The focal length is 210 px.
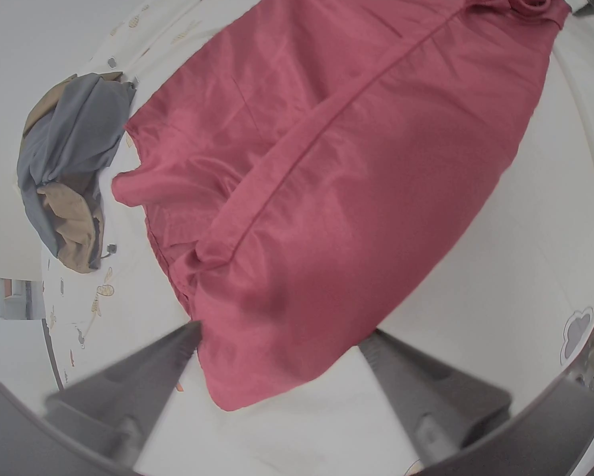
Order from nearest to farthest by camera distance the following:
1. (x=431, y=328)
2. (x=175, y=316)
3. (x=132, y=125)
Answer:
(x=431, y=328), (x=175, y=316), (x=132, y=125)

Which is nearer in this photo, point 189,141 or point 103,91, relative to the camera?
point 189,141

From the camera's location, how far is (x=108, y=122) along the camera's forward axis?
0.756 ft

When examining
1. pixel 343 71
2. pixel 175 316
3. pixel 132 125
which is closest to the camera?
pixel 343 71

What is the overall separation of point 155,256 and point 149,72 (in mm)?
394

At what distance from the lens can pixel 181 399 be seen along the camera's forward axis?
148 millimetres

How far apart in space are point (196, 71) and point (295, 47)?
0.463 feet

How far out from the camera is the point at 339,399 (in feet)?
0.388

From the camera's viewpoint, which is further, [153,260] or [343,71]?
[153,260]

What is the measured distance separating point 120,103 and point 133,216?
244mm

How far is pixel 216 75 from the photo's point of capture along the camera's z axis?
0.179m

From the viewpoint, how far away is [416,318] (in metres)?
0.113

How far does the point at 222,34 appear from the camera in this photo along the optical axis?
7.34 inches

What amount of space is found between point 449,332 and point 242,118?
0.219 meters

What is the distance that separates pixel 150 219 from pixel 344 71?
0.222 m

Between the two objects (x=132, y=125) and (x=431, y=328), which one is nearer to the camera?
(x=431, y=328)

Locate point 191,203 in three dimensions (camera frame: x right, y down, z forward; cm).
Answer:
(-8.6, -2.8, 15.5)

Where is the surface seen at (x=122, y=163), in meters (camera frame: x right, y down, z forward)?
(-0.268, -0.111, 0.241)

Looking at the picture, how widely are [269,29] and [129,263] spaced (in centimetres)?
32.1

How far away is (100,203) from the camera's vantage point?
0.249 m

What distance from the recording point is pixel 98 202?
0.254 m

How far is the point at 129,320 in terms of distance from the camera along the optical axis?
18.6 cm

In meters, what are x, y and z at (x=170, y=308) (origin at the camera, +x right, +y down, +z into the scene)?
(-0.113, 0.066, 0.164)
